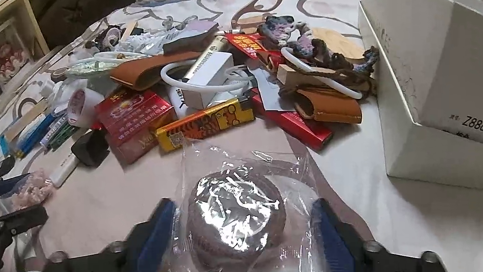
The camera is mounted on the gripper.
Tell me if the wrapped brown tape roll would slide into a 2 centimetres opening without touching the sides. Write 1 for yes and 0 for no.
0
Distance of the wrapped brown tape roll from the lens (cm)?
9.2
